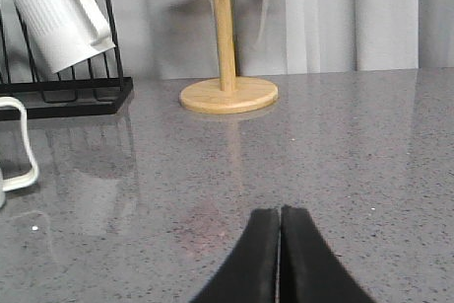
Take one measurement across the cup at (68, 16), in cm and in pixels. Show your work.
Real size ~ 8.5 cm
Edges: (32, 35), (96, 3)
Apparent size = sqrt((96 - 32)**2 + (35 - 3)**2) = 72 px
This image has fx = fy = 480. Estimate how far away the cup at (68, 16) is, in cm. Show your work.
Distance from the camera = focal length * real size / apparent size = 480 * 8.5 / 72 = 56.7 cm
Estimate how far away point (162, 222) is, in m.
0.371
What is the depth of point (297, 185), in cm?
42.0
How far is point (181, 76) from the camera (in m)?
0.780
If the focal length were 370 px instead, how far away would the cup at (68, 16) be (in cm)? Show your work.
Distance from the camera = focal length * real size / apparent size = 370 * 8.5 / 72 = 43.7 cm
